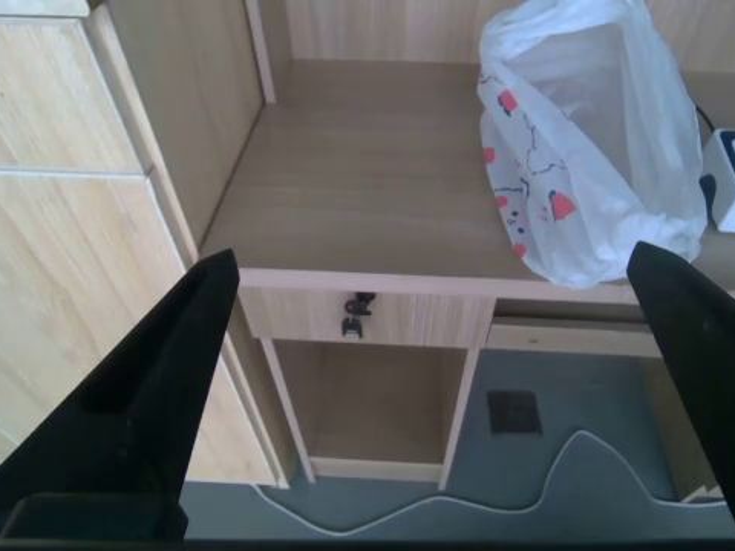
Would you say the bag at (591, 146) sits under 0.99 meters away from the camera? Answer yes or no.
yes

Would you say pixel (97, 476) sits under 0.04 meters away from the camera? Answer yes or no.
no

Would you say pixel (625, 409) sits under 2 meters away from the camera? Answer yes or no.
yes

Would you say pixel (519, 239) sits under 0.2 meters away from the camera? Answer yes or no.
no

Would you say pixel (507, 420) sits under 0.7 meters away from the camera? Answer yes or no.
no

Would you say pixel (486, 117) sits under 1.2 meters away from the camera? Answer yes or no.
yes

